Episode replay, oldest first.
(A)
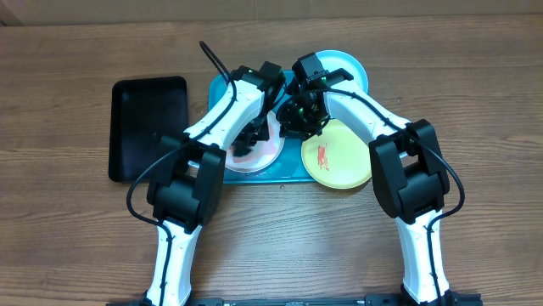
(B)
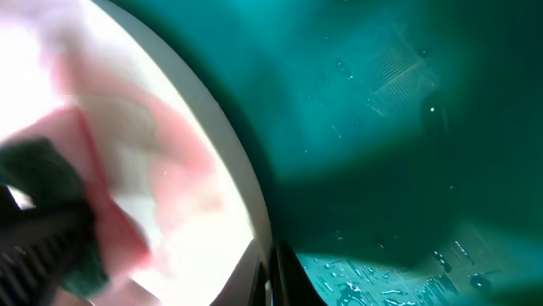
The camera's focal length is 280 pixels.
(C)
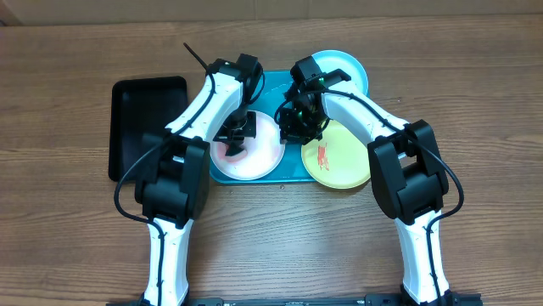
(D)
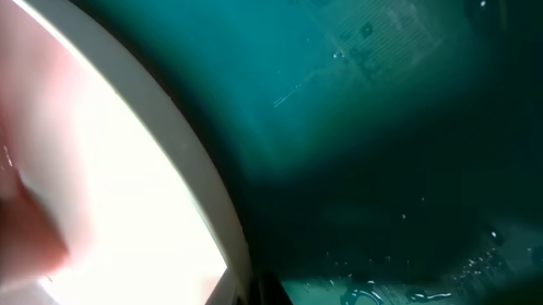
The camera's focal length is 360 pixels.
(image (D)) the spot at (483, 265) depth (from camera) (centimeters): 7.5
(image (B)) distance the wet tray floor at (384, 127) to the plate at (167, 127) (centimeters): 7.2
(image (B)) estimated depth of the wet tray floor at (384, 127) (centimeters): 7.2
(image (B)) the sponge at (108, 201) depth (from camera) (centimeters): 13.5
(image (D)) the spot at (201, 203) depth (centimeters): 8.4
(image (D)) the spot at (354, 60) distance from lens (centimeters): 6.8
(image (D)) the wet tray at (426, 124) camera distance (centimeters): 6.8
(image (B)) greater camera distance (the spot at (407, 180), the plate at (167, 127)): plate at (167, 127)
